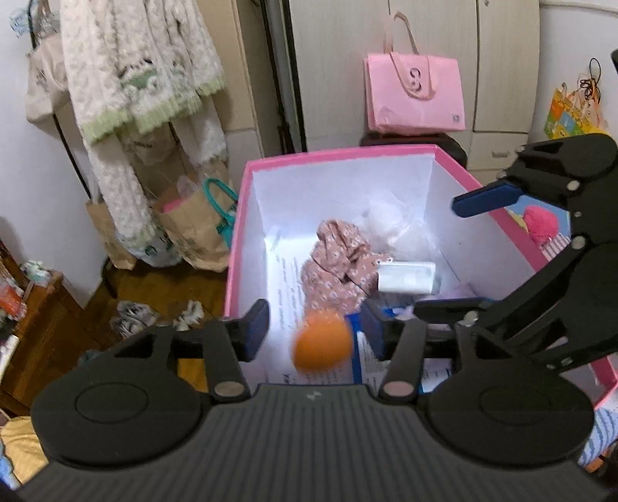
Say the depth of the surface at <280, 41>. -> About 90.0 centimetres.
What is the depth value of the surface at <255, 13>? -> About 88.4 centimetres.
dist the surface at <149, 312> to the surface at <255, 13>? -> About 129.7 centimetres.
Need depth of the surface at <149, 312> from the camera. -> About 102.1 centimetres.
